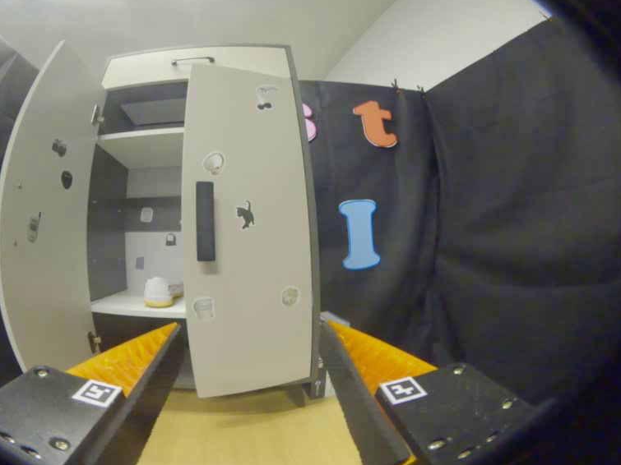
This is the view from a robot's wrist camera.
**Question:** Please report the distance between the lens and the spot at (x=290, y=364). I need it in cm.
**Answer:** The spot at (x=290, y=364) has a depth from the camera of 51.3 cm.

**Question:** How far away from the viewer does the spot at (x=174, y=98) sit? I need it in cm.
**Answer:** The distance between the camera and the spot at (x=174, y=98) comes out to 59.9 cm.

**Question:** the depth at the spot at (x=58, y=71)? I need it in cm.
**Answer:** The camera is separated from the spot at (x=58, y=71) by 21.1 cm.

